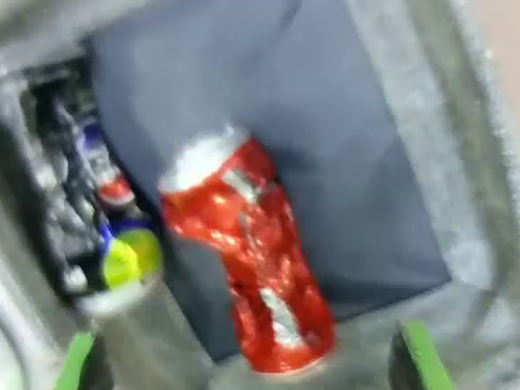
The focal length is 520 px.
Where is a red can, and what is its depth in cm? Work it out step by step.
Location: (248, 254)
Edges: (195, 139), (296, 372)
Size in the image = √((296 - 195)² + (372 - 139)²) = 254 px
Real size ≈ 12.7 cm
Distance from the camera = focal length × real size / size in the image = 520 × 12.7 / 254 = 26.0 cm
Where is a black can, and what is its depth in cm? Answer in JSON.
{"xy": [85, 212], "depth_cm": 23.8}
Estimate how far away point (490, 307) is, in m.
0.26
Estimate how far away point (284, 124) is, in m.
0.27
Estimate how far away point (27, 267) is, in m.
0.23
